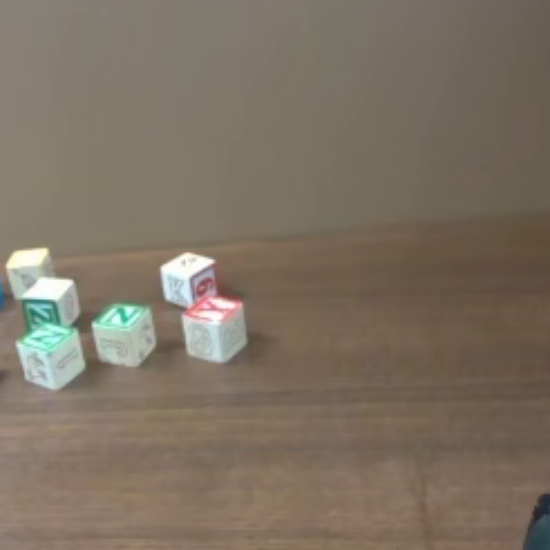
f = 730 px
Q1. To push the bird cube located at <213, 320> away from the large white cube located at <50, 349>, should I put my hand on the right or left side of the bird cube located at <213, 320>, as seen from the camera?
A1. left

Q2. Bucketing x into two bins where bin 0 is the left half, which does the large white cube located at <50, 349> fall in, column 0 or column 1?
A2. column 0

